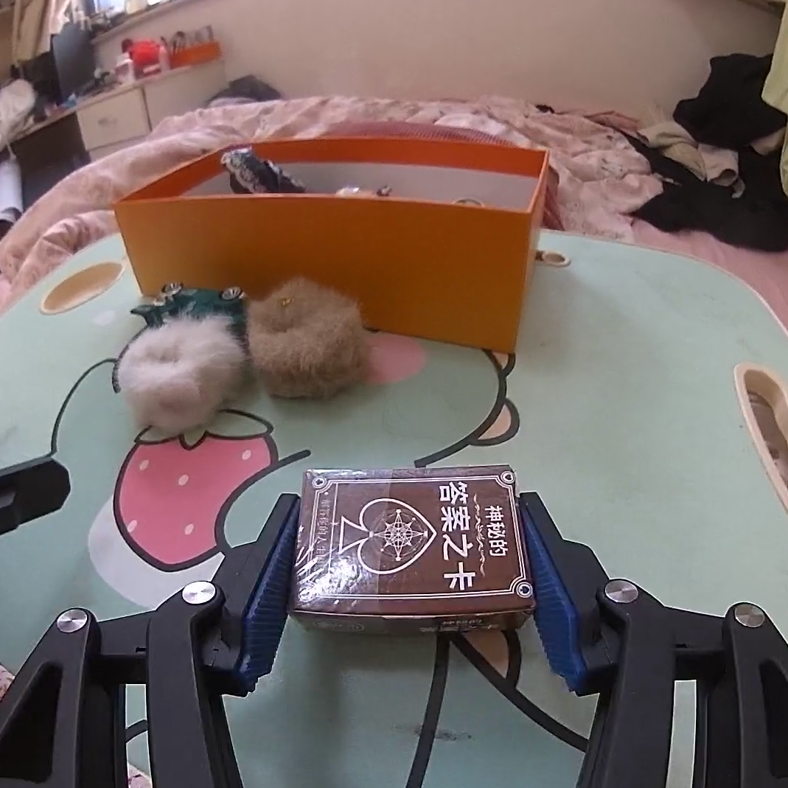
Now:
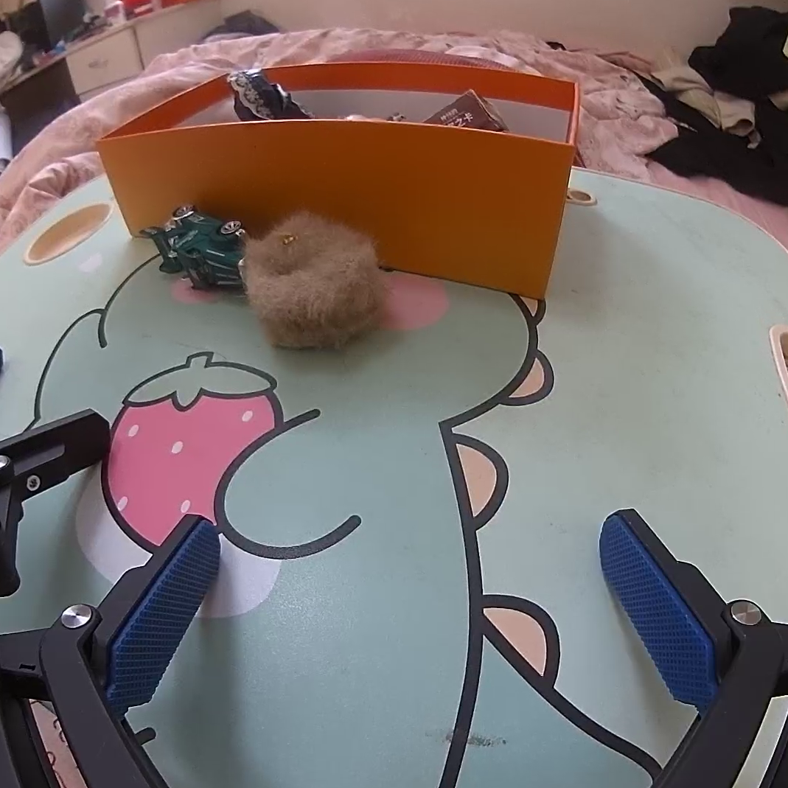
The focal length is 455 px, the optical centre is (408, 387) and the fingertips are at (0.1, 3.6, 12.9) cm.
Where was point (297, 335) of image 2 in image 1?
[290, 385]
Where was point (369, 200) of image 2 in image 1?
[356, 267]
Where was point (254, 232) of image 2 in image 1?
[256, 294]
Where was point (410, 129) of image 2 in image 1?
[393, 204]
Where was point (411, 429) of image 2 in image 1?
[390, 467]
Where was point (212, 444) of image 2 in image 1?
[215, 478]
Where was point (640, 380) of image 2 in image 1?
[601, 421]
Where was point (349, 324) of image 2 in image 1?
[335, 377]
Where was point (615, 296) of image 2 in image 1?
[582, 347]
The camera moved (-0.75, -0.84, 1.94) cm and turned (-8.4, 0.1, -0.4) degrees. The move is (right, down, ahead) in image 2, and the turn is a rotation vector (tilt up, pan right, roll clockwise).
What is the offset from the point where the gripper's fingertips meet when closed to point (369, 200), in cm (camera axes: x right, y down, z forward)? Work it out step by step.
Same point in image 1: (356, 267)
Lens distortion: small
Without the rotation = (356, 267) rotated by (8.4, -0.1, 0.4) degrees = (354, 192)
Disparity in x = 354 − 369 = -15 px
Pixels from centre = 354 − 408 = -54 px
Depth = (focal length × move right − pixels from centre × move ahead) ÷ disparity = (455 × (-0.75) − (-54) × 1.94) ÷ (-15) = (-341.25 − (-104.76)) ÷ (-15) = -236.49 ÷ (-15) = 15.8 cm
Right of the camera ≈ -1.4 cm
Down from the camera ≈ -6.9 cm
From the fingertips = (right, down, depth) − fingertips = (-1.4, -6.9, 15.8) − (0.1, 3.6, 12.9) = (-1.5, -10.5, 2.9) cm
Is that point where the fingertips would close? no
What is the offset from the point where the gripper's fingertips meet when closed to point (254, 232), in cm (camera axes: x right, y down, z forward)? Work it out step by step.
Same point in image 1: (256, 294)
Lens distortion: too large to triangulate
Depth by eye ≈ 19.3 cm
Right of the camera ≈ -7.1 cm
Down from the camera ≈ -7.1 cm
From the fingertips = (right, down, depth) − fingertips = (-7.1, -7.1, 19.3) − (0.1, 3.6, 12.9) = (-7.2, -10.7, 6.4) cm
Is that point where the fingertips would close? no
